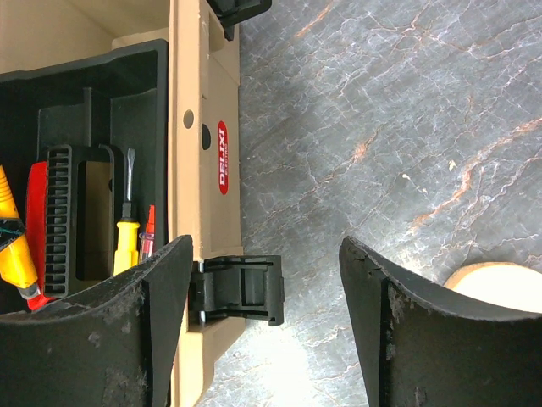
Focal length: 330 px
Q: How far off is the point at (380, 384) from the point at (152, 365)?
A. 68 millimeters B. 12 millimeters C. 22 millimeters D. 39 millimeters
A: A. 68 millimeters
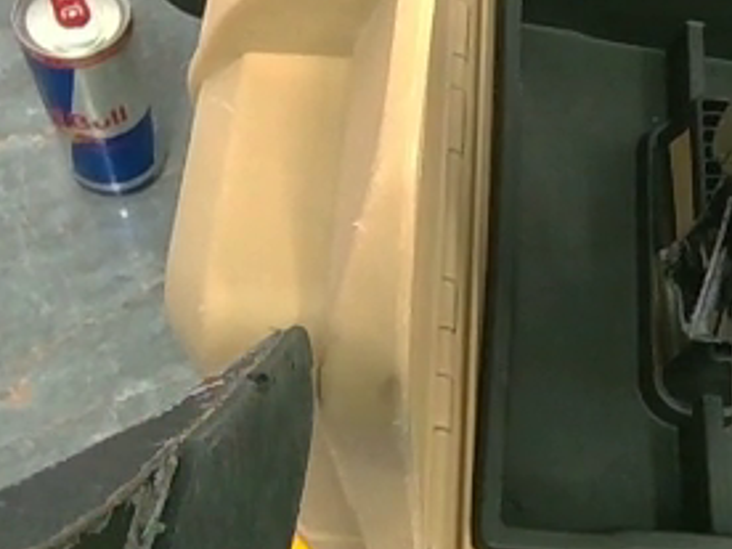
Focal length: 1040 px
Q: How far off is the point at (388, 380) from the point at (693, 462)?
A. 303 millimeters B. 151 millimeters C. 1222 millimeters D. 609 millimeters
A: A. 303 millimeters
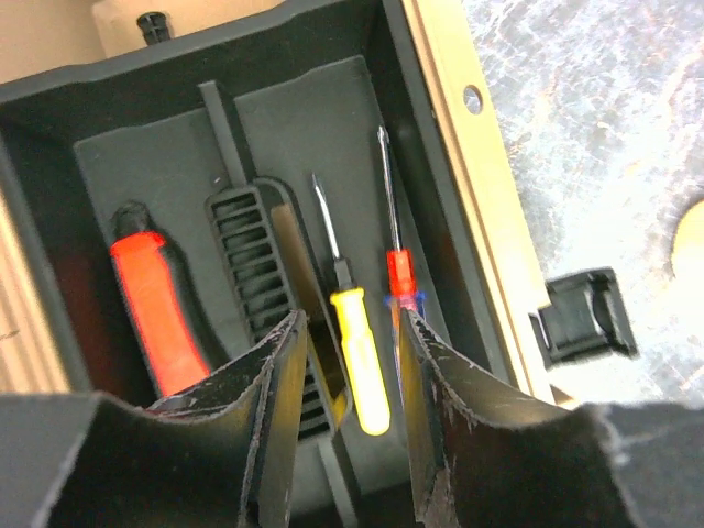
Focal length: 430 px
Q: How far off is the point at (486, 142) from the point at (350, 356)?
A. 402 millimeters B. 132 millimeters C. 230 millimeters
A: B. 132 millimeters
